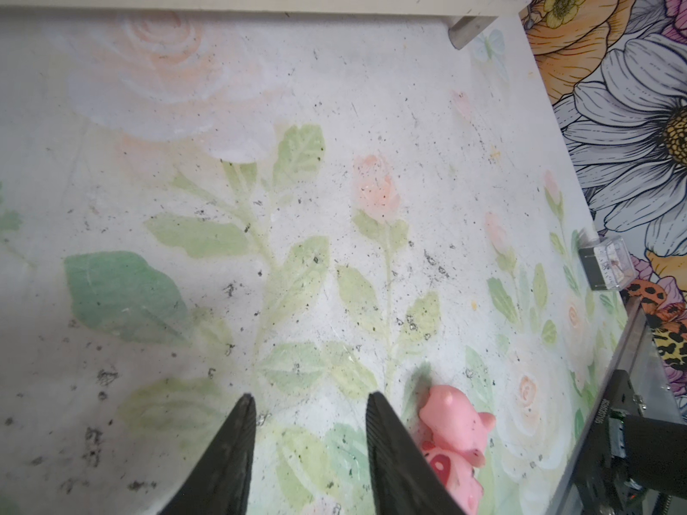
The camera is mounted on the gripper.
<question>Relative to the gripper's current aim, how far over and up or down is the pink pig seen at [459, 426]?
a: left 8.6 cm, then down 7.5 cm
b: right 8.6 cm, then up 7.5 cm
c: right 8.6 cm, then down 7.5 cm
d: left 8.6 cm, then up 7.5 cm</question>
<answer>c</answer>
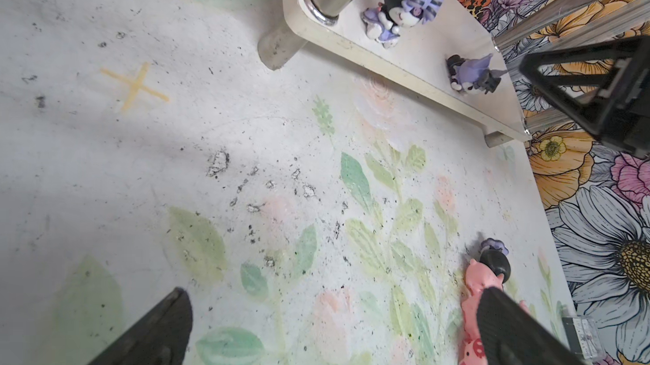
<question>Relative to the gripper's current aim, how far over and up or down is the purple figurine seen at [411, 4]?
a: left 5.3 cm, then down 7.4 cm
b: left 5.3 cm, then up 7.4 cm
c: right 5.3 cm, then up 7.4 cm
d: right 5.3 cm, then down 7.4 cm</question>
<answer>c</answer>
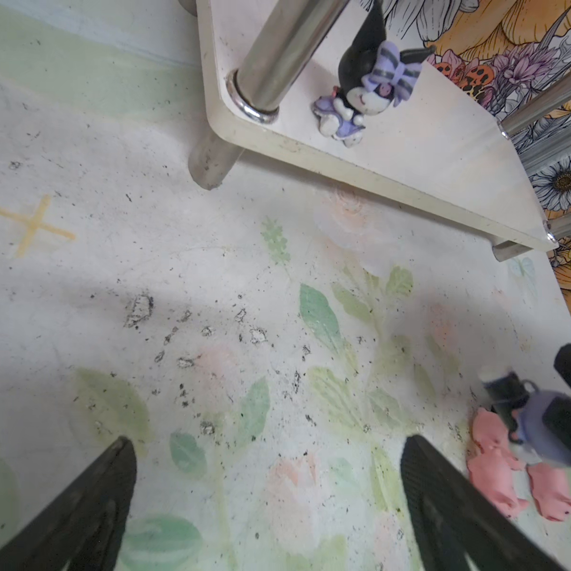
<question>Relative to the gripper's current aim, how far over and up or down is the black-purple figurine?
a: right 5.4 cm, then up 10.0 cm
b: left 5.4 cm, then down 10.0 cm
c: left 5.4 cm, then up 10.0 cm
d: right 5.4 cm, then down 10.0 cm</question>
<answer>a</answer>
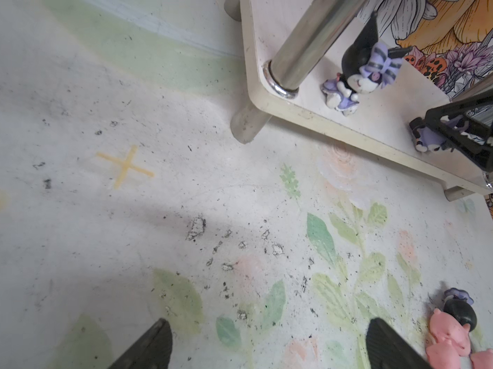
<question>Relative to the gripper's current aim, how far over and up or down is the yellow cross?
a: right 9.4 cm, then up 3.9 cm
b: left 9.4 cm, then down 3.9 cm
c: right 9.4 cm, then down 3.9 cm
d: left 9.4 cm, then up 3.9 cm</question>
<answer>d</answer>
